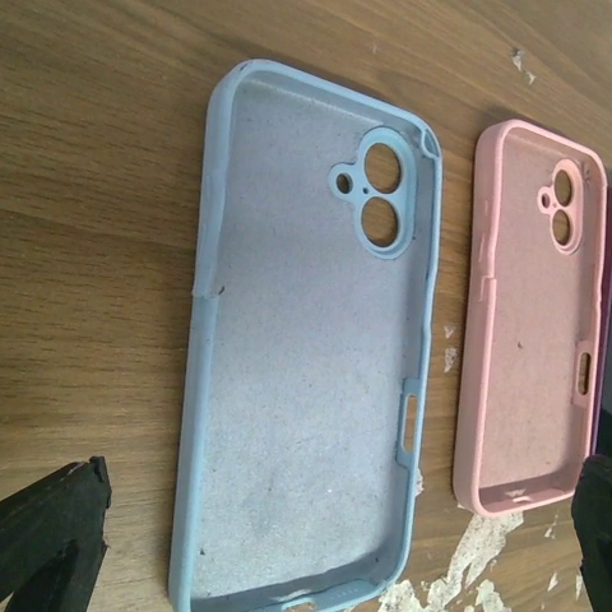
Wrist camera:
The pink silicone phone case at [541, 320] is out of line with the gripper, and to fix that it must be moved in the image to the left.
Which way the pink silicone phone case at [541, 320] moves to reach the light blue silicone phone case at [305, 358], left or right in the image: left.
